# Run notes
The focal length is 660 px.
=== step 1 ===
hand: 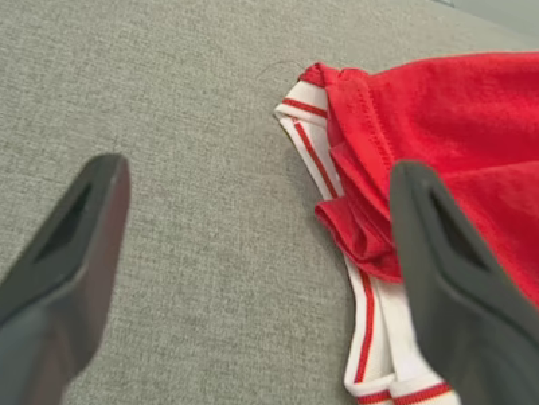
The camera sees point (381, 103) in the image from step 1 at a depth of 26.7 cm.
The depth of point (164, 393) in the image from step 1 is 20.8 cm.
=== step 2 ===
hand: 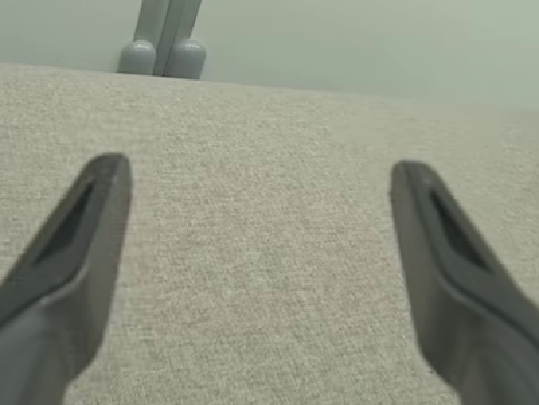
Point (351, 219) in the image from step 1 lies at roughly 26.9 cm from the camera.
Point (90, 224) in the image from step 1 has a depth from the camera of 9.2 cm.
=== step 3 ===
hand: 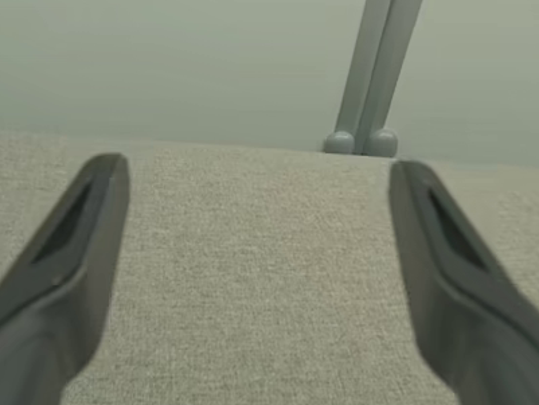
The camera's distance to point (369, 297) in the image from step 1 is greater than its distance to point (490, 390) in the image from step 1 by 17.9 cm.
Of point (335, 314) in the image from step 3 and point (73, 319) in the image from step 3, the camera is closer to point (73, 319) in the image from step 3.
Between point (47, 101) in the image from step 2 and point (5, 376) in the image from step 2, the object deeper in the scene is point (47, 101) in the image from step 2.
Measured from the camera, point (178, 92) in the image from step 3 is 70.3 cm away.
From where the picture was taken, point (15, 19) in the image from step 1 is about 27.9 cm away.
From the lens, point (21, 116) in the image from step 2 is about 30.1 cm away.
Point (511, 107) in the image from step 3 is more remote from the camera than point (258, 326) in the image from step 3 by 50.5 cm.
